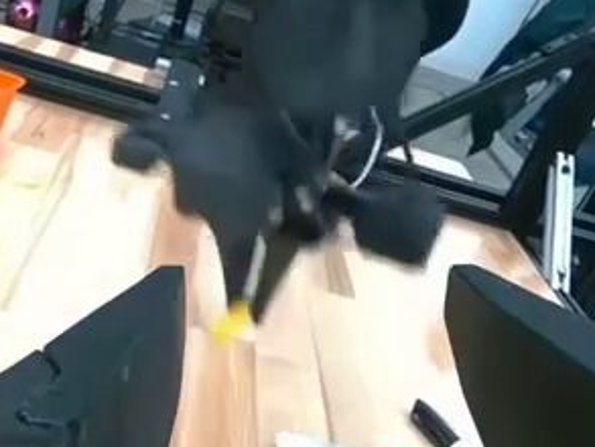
[request] Please tell me the depth of point column 510, row 431 as seen from the camera. [millimeters] A rough figure will do.
[reply] 90 mm
[request] Please tell me the depth of point column 147, row 47 as seen from the camera. [millimeters] A rough figure will do.
[reply] 2893 mm
[request] Please tell me the depth of point column 342, row 411 as seen from the camera. [millimeters] A rough figure will do.
[reply] 418 mm
